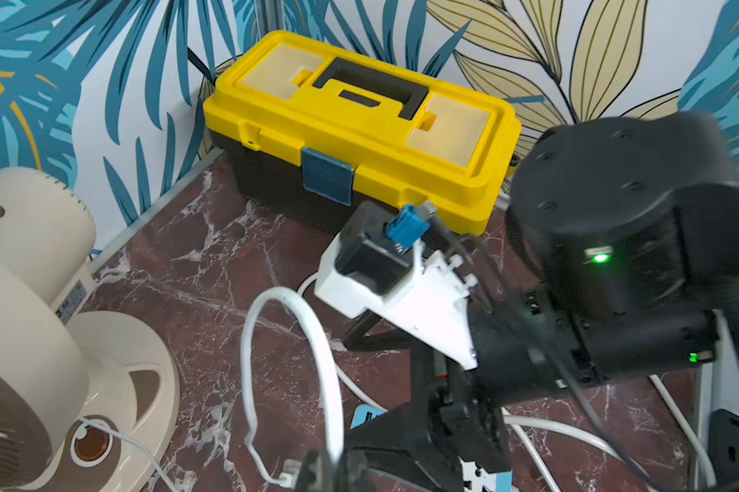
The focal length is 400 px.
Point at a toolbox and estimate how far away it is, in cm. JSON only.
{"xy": [339, 128], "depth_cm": 43.4}
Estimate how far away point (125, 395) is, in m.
0.430
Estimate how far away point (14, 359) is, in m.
0.211
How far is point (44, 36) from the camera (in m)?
0.419
